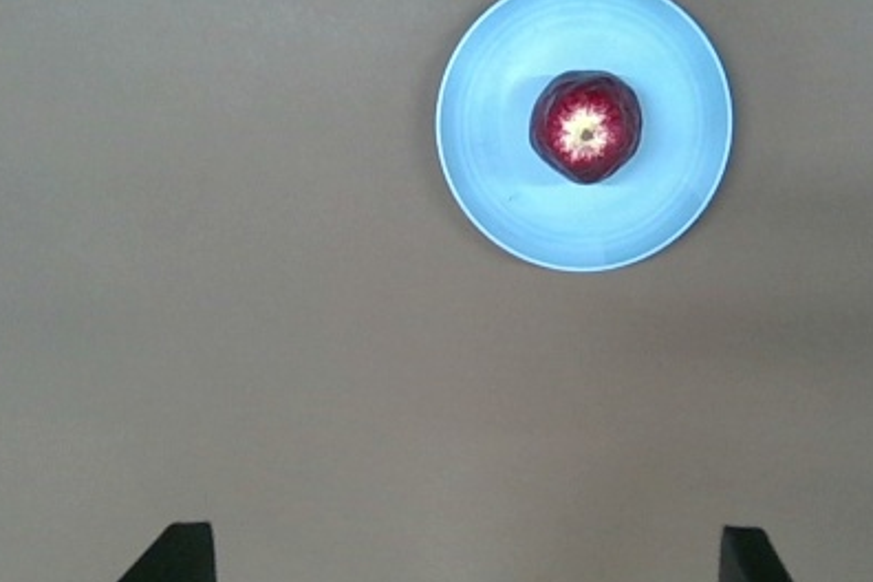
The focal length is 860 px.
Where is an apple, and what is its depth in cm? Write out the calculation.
Position in the image: (585, 128)
Edges: (554, 168), (620, 80)
Apparent size = √((620 − 554)² + (168 − 80)²) = 110 px
Real size ≈ 7.0 cm
Distance from the camera = focal length × real size ÷ apparent size = 860 × 7.0 ÷ 110 = 54.7 cm
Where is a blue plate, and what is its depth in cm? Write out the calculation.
Position in the image: (574, 23)
Edges: (437, 122), (730, 122)
Apparent size = 730 − 437 = 293 px
Real size ≈ 19.9 cm
Distance from the camera = focal length × real size ÷ apparent size = 860 × 19.9 ÷ 293 = 58.4 cm
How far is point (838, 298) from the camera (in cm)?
61.6
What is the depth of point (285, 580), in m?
0.69
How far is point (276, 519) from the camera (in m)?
0.68
